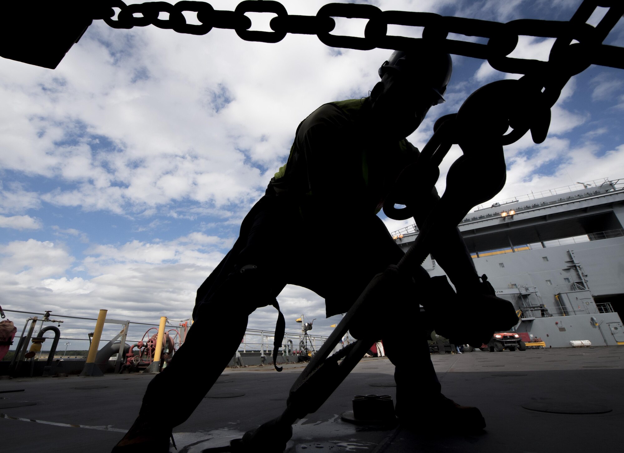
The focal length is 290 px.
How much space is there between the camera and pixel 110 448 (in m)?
1.05

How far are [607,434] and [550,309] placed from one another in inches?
892

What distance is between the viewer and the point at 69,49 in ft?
3.26

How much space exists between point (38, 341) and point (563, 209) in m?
27.2

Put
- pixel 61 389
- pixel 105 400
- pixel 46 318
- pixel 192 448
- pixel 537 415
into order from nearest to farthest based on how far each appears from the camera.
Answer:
pixel 192 448 < pixel 537 415 < pixel 105 400 < pixel 61 389 < pixel 46 318

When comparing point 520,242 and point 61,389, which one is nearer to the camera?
point 61,389

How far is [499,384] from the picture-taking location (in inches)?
99.7

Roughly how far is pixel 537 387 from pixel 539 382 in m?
0.40

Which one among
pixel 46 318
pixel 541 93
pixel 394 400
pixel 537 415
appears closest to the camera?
pixel 541 93

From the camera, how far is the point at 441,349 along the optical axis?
1766cm

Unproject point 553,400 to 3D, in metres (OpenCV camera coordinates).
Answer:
(1.34, 0.97, 1.63)

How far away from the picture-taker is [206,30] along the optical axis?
0.94 metres

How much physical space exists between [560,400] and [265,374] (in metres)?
4.97

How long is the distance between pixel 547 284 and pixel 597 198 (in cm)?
674

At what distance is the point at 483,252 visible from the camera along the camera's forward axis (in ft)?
81.5

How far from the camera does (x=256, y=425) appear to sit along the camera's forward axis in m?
1.34

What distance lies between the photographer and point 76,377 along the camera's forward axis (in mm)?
6727

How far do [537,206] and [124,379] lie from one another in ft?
86.1

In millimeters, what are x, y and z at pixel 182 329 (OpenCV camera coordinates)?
(-4793, 3813, 10828)

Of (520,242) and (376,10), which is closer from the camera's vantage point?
(376,10)

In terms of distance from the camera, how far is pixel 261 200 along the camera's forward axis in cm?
149

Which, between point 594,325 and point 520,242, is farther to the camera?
point 520,242

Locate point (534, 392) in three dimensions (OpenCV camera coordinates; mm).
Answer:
(1498, 1116, 1968)
